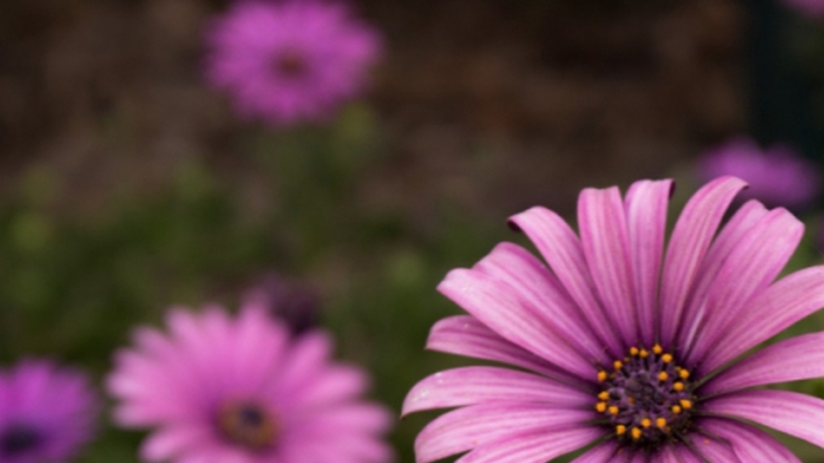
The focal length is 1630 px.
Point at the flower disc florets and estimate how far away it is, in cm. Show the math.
Pixel: (646, 397)
Opposite edges: (627, 354), (666, 441)
Size in pixels = sqrt((666 - 627)^2 + (441 - 354)^2) = 95 px
Actual size: about 1.3 cm
Depth = focal length * actual size / size in pixels = 1630 * 1.3 / 95 = 22.3 cm
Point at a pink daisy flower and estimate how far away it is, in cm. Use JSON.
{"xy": [642, 399], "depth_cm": 21.4}
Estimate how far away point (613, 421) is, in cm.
21.8
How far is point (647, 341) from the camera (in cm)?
22.2
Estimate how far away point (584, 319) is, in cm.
21.8
